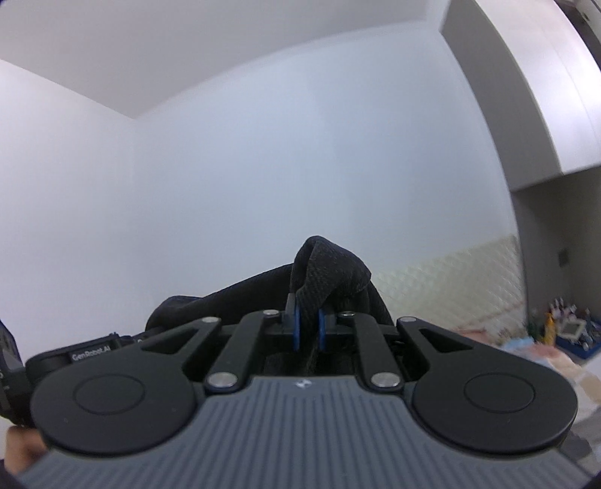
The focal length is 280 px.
What's the distance to the bed at x=526, y=350 from the camera position? Round it. Answer: ~3 ft
Under 7.5 ft from the camera, point x=162, y=37? Write 1 for yes and 0 for no. Answer: 1
camera to point x=269, y=191 distance pls
Round it. Answer: ~5 ft
What's the distance from my viewpoint to point x=107, y=179? Round it. Answer: ~5 ft
Give me the range from the camera to point x=505, y=178. Round it. Answer: ~4 ft
Camera-to-point x=245, y=52 range? Round it. Answer: ~5 ft
Give me the range from the camera to point x=140, y=76. Round it. Answer: ~4 ft
Estimate how far the bed at x=526, y=350 lies from point x=133, y=165 in the physical scene. Round it. Answer: ~8 ft
